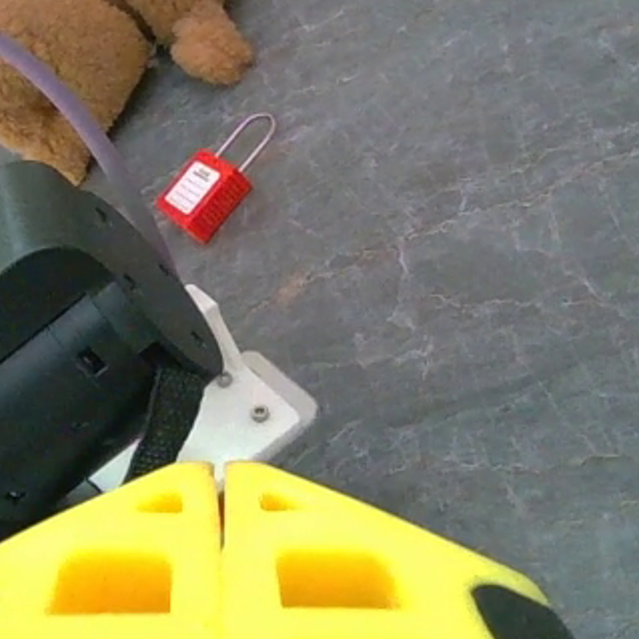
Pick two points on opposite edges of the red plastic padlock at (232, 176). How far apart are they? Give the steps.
Physical size ≈ 3.9 cm
Edges: (202, 150), (249, 191)
Apparent size = √((249 - 202)² + (191 - 150)²) = 62 px
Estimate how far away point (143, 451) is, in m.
0.175
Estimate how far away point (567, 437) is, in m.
0.287
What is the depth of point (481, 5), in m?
0.439
